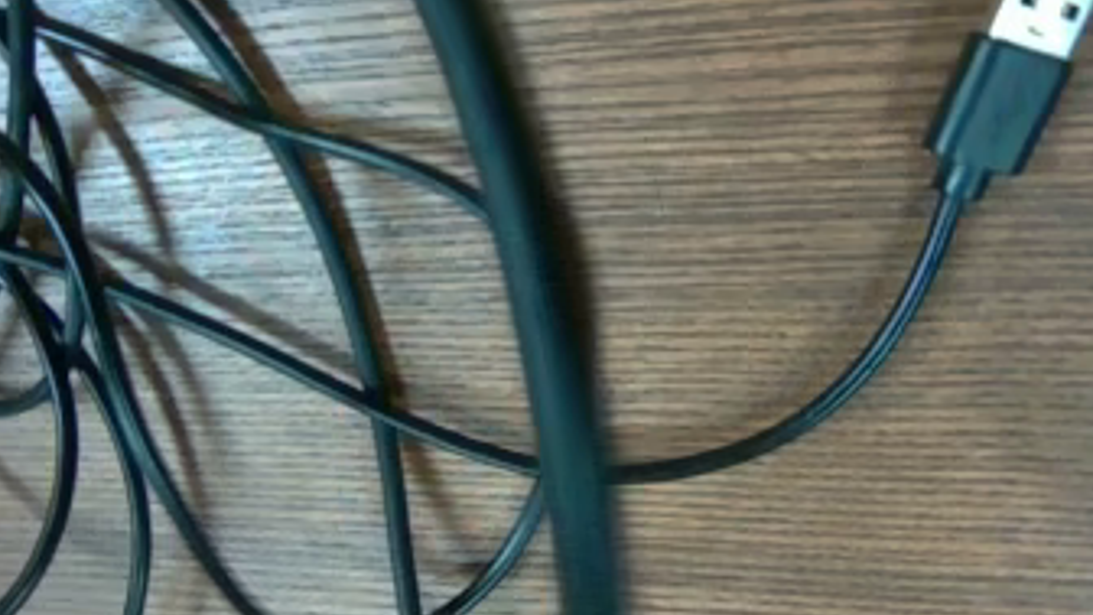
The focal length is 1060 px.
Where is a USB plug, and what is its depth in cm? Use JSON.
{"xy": [1013, 60], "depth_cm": 14.2}
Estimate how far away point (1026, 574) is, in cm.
16.3
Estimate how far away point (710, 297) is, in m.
0.168
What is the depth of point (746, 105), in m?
0.161
